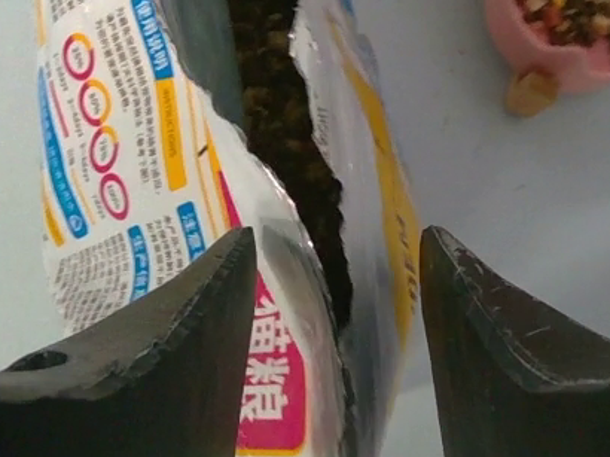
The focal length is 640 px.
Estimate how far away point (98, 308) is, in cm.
24.8
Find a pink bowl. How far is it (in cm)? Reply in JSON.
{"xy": [586, 70], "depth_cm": 41.0}
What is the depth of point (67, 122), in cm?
25.6
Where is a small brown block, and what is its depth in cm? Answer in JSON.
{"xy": [533, 88], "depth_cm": 41.9}
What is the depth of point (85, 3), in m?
0.241
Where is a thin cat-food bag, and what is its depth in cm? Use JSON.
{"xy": [156, 179], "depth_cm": 22.5}
